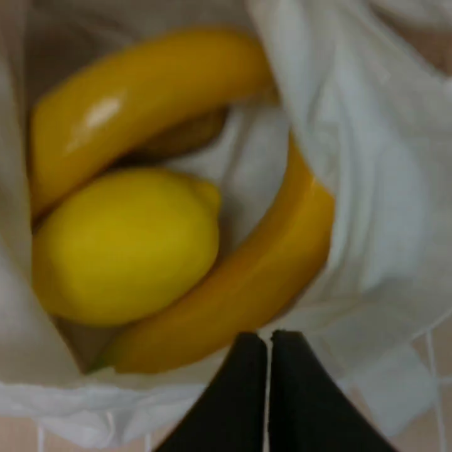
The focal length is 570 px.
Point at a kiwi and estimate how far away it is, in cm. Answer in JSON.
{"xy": [184, 134], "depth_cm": 27.9}
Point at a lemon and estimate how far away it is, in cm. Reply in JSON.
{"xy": [124, 245], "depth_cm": 21.7}
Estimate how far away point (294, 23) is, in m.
0.22
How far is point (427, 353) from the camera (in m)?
0.30
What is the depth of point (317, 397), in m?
0.09
